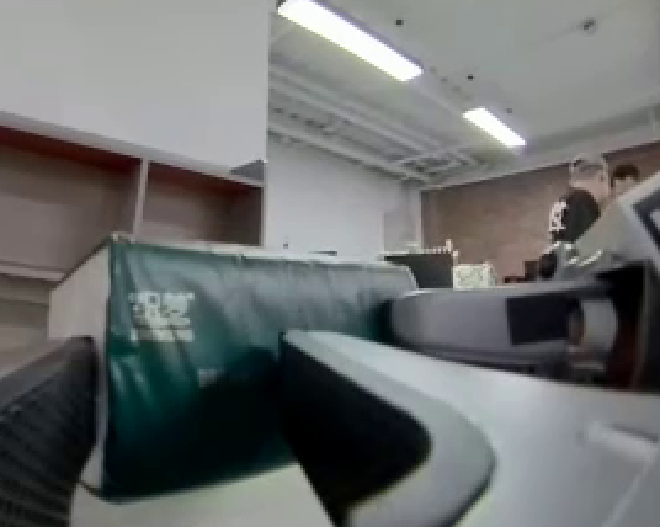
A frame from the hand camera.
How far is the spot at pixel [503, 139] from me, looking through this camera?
around 397.1 centimetres
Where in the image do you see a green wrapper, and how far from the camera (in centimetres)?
[217, 345], 9.9 centimetres
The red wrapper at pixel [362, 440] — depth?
not in this picture
